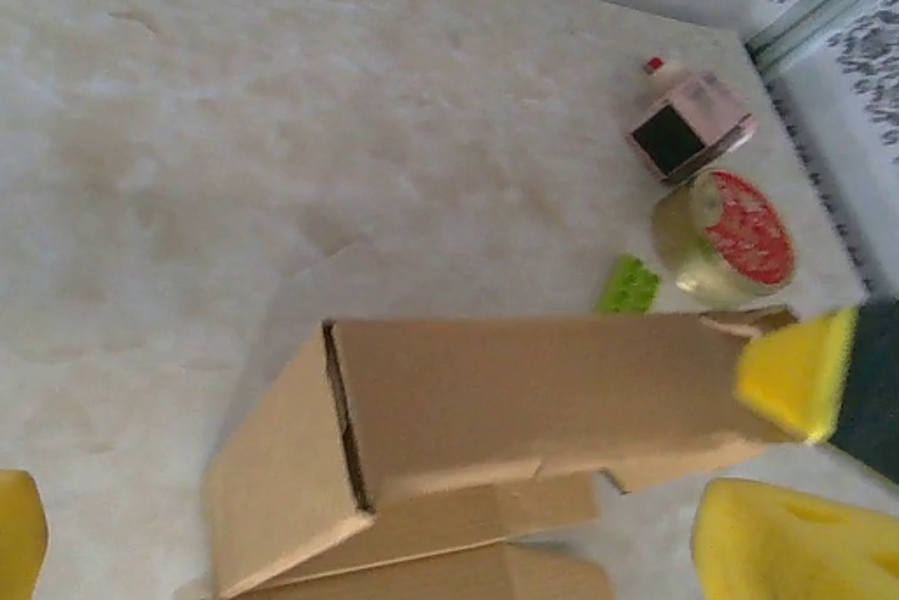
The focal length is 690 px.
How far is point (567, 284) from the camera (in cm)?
44.0
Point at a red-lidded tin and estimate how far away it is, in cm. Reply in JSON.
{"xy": [721, 237], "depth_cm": 46.6}
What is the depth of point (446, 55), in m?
0.491
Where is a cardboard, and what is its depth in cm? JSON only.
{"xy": [406, 446], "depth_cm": 17.4}
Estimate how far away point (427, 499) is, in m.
0.336
